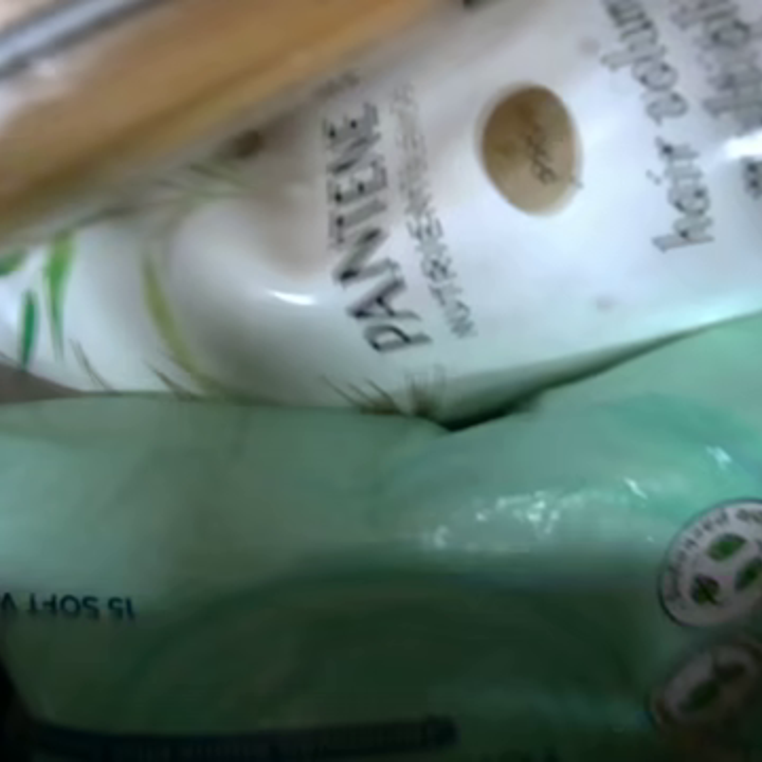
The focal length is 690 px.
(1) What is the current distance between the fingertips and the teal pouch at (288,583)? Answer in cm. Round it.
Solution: roughly 3 cm
